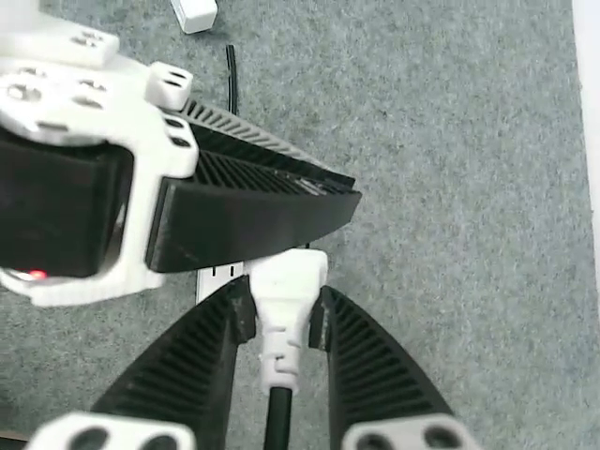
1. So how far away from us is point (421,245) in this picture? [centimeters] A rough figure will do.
35 centimeters.
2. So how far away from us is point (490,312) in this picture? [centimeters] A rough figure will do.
38 centimeters.
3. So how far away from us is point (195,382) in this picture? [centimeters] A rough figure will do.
9 centimeters.
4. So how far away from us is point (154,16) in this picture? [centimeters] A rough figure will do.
27 centimeters.
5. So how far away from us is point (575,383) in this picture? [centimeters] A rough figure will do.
43 centimeters.
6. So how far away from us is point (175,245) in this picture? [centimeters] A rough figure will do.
9 centimeters.
